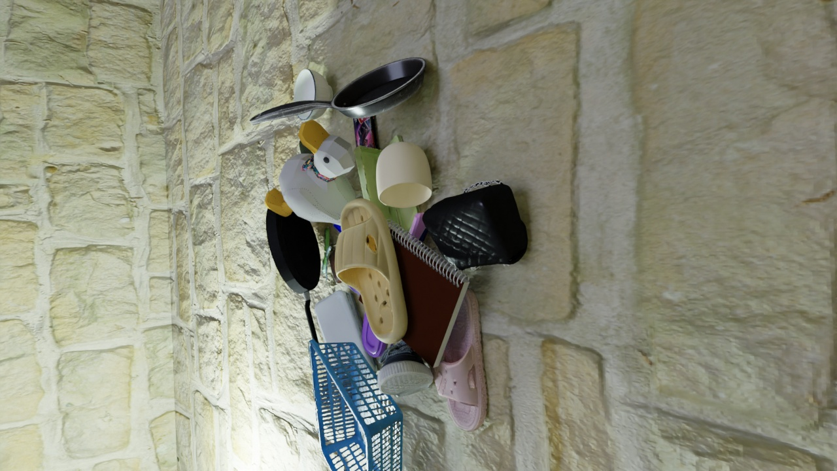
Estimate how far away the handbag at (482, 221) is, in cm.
93.4
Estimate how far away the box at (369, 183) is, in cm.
115.7
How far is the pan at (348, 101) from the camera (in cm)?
111.2
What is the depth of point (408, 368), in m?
1.00
